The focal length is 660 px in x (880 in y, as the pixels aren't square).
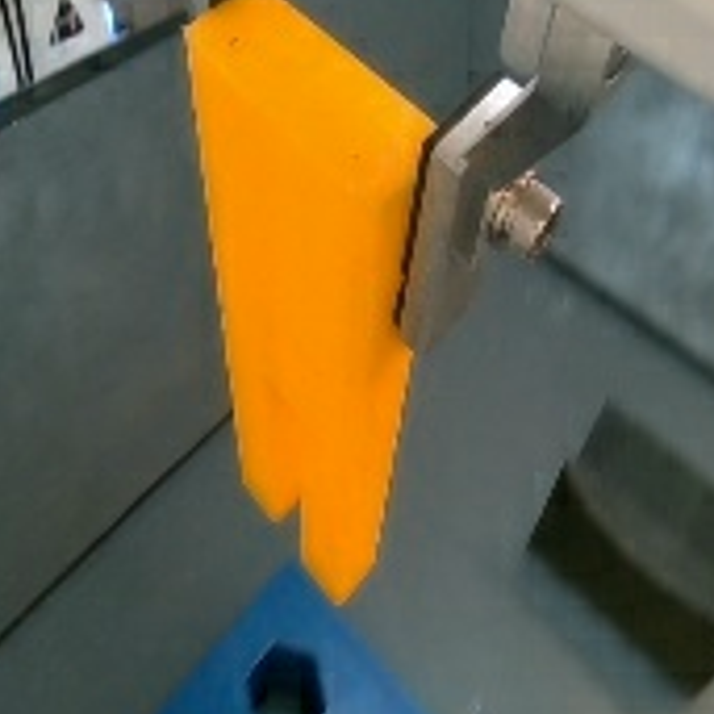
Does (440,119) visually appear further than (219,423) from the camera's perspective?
Yes

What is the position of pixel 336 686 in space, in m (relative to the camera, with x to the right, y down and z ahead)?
(-0.012, 0.135, 0.358)

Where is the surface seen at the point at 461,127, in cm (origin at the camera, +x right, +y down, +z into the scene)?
(1.7, -2.8, 10.7)

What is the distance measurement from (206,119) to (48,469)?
33.4 cm

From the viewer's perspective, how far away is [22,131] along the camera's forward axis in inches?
15.78

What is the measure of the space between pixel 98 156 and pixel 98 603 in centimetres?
22.6

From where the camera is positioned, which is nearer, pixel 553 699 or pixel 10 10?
pixel 553 699

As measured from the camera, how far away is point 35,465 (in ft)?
1.321

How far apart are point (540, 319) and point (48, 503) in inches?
16.79

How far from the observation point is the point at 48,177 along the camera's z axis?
41.1 cm

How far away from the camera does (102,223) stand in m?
0.434

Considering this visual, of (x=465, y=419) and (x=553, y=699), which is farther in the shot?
(x=465, y=419)

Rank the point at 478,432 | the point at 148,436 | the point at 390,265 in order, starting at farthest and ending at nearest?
the point at 478,432
the point at 148,436
the point at 390,265

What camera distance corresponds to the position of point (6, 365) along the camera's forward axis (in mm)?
392

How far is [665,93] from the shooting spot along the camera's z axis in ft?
2.031

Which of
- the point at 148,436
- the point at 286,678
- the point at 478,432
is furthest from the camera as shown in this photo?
the point at 478,432

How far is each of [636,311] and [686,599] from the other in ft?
0.832

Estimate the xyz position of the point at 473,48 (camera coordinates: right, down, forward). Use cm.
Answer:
(12.0, -24.1, 69.0)

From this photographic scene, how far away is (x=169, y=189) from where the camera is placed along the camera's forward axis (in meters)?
0.467

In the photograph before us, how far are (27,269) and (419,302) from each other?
359 millimetres

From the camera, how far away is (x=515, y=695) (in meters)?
0.423

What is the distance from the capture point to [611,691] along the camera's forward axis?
433mm

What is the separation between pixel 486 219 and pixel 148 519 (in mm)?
389
